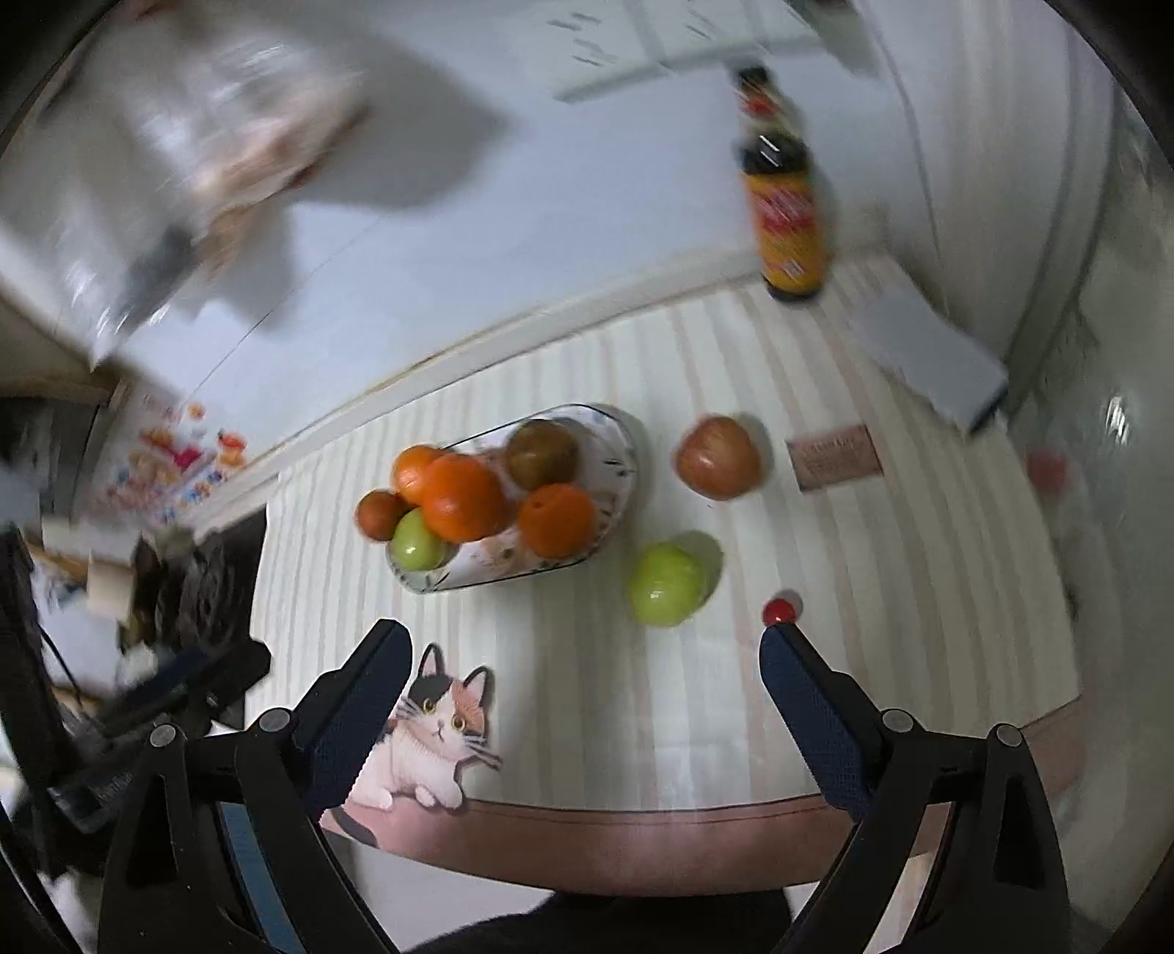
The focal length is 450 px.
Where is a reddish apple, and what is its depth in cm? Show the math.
Pixel: (717, 457)
Endpoints: (687, 432), (754, 489)
Size in the image = sqrt((754 - 687)^2 + (489 - 432)^2) = 88 px
True size: about 6.5 cm
Distance = focal length * true size / size in the image = 450 * 6.5 / 88 = 33.2 cm
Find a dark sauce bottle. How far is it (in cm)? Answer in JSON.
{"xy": [784, 191], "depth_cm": 27.5}
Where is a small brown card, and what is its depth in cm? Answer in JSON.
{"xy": [837, 457], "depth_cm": 32.4}
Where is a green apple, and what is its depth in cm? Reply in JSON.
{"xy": [668, 584], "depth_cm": 29.9}
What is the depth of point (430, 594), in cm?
44.1
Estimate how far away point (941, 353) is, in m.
0.293
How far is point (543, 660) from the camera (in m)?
0.364
